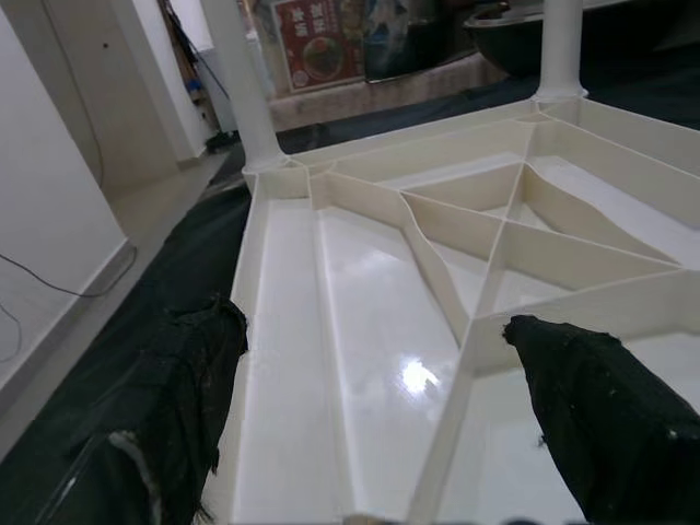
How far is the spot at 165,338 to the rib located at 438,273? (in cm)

Approximately 17.7 cm

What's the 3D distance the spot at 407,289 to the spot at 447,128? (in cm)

Approximately 21.8 cm

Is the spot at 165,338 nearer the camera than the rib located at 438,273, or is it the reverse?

The spot at 165,338

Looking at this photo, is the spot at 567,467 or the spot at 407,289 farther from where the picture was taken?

The spot at 407,289

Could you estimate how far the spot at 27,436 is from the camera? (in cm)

Approximately 21.9 cm

